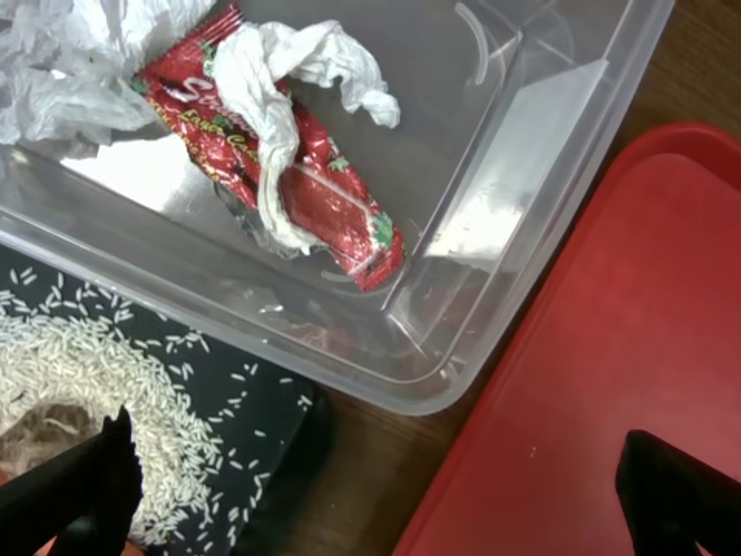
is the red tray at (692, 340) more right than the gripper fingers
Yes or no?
yes
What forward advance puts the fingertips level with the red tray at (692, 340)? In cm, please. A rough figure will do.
17
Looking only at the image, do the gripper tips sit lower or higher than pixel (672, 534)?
higher
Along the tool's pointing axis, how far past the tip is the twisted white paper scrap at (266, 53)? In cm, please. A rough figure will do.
16
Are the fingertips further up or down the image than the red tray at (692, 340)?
down
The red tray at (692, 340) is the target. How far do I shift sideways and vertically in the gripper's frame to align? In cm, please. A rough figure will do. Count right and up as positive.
18, -8
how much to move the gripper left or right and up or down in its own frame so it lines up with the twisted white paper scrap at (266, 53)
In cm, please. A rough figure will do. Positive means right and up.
-5, 7
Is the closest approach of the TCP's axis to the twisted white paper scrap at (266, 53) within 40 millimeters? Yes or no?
no
